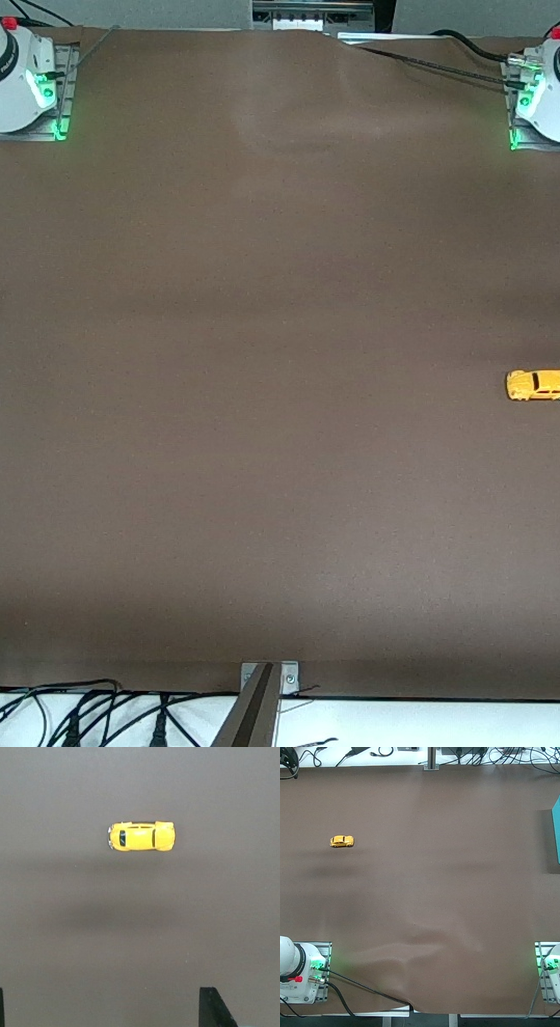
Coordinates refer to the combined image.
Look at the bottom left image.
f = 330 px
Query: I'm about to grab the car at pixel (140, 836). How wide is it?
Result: ~4.6 centimetres
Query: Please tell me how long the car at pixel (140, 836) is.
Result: ~10.8 centimetres
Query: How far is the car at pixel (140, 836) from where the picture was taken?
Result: ~52.7 centimetres
